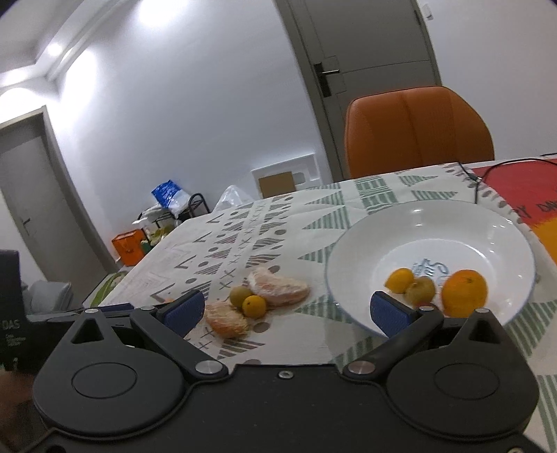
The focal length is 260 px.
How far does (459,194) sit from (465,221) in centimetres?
12.5

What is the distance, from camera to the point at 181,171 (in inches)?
76.37

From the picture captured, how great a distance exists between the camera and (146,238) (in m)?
2.128

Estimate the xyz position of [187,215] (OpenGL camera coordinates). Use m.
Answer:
(-0.791, 0.115, -1.982)

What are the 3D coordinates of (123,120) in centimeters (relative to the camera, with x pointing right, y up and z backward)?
(-140.1, 94.4, -177.3)

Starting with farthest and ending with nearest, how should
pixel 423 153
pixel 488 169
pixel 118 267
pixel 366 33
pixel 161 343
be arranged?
pixel 118 267
pixel 366 33
pixel 423 153
pixel 488 169
pixel 161 343

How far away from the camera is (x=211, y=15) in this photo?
1.289 m

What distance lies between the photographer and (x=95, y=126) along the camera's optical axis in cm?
183.2

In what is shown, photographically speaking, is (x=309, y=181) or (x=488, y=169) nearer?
(x=488, y=169)

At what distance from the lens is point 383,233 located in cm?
29.0

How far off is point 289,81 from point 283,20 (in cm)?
44.4

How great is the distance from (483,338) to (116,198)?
278.8 centimetres

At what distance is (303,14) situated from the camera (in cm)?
122.9

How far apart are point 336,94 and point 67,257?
110.06 inches

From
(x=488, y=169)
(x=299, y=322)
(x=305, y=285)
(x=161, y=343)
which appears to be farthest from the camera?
(x=488, y=169)

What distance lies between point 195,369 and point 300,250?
0.297m

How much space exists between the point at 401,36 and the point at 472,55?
1.881 feet

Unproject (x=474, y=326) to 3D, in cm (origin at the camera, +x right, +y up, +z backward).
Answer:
(6.2, -3.2, -6.5)

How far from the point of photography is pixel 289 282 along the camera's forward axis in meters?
0.284

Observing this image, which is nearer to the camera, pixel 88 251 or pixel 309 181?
pixel 309 181

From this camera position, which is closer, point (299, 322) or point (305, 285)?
point (299, 322)

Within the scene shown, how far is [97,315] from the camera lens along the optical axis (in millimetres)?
71

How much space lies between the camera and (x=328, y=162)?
171.2 cm
